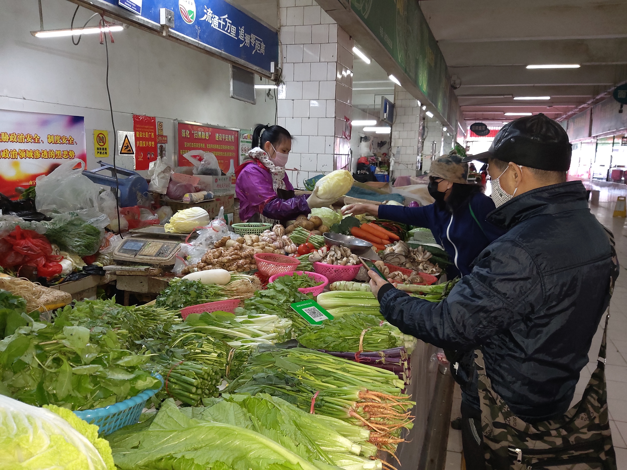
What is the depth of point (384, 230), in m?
4.879
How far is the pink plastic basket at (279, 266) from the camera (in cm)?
344.3
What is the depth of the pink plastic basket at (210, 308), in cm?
268.0
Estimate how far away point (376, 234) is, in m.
4.805
